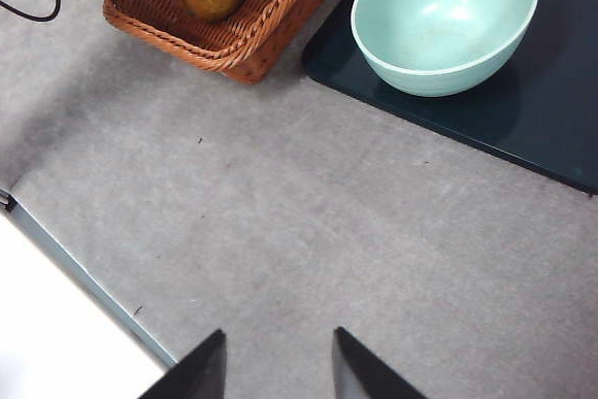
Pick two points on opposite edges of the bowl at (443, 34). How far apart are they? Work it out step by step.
Real size ≈ 10.5 cm
Opposite edges: (355, 41), (520, 41)
Apparent size = 520 − 355 = 165 px
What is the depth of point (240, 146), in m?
0.404
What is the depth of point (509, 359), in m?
0.275
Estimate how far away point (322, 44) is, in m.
0.414
